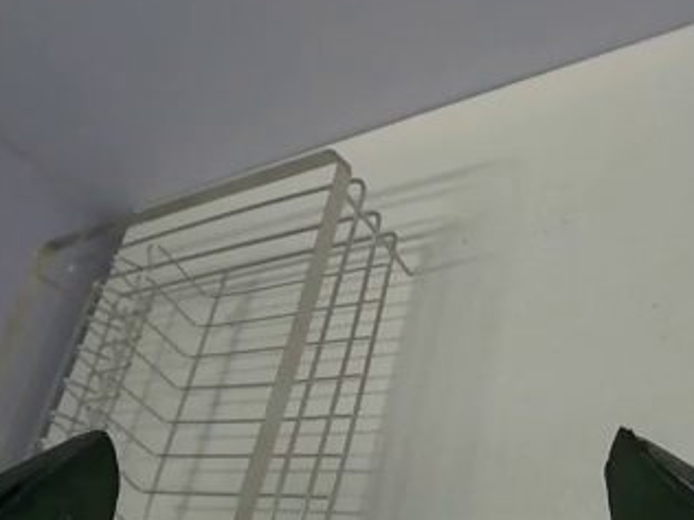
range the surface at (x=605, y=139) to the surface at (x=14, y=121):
61 cm
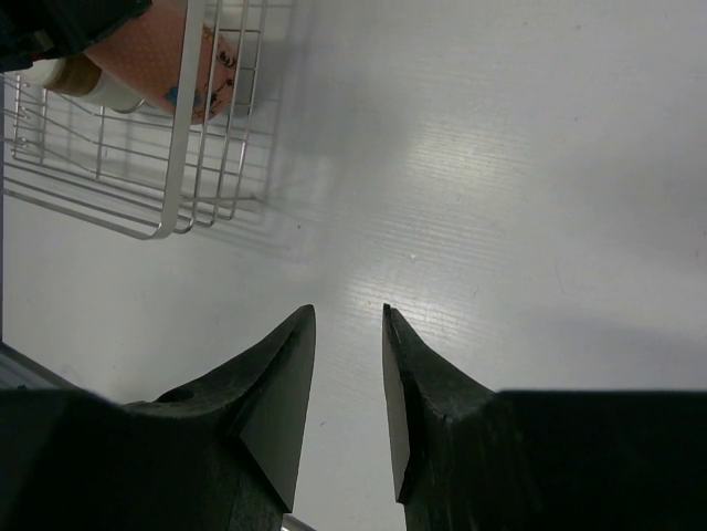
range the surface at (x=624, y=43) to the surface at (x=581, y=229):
12 cm
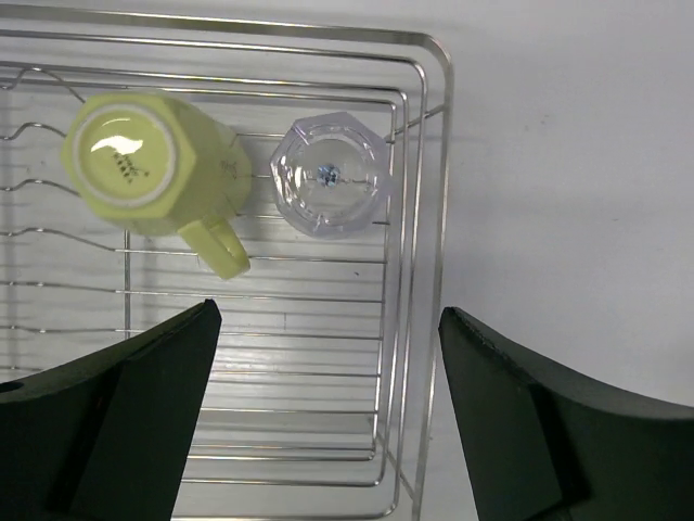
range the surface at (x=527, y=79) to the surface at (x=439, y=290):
21 cm
